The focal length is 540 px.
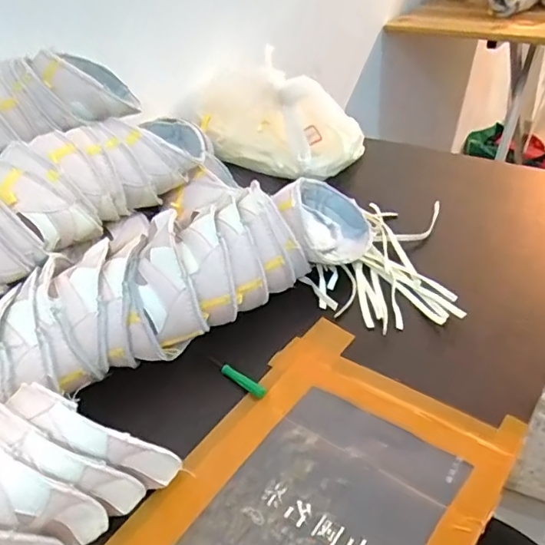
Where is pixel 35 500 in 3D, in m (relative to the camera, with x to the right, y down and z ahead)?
(-0.142, 0.136, 0.323)

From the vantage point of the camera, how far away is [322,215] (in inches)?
24.42

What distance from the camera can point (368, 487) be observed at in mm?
387

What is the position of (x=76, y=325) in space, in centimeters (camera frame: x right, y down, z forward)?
(-16.1, 4.3, 44.2)

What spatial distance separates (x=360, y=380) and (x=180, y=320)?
0.166m

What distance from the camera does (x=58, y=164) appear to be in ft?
1.612

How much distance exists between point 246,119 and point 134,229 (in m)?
0.391

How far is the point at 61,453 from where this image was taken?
1.100ft

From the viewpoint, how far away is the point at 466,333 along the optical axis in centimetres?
49.7

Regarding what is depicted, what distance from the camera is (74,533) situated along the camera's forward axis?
365 mm

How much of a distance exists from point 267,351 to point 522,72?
1501 millimetres

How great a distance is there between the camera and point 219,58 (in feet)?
2.749

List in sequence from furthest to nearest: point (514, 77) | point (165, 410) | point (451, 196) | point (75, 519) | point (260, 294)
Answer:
point (514, 77)
point (451, 196)
point (165, 410)
point (260, 294)
point (75, 519)

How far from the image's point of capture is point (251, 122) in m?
0.886

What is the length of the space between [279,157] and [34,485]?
56.4cm

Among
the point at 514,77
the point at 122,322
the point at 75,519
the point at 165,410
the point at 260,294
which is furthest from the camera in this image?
the point at 514,77

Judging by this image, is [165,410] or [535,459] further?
[535,459]

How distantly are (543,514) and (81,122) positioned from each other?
3.820 feet

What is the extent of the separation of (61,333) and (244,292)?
0.161 metres

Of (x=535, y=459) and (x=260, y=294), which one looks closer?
(x=260, y=294)

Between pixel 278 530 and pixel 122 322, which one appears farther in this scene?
pixel 122 322

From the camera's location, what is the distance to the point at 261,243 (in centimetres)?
51.1

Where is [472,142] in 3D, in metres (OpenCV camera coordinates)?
(0.772, -0.502, 2.084)
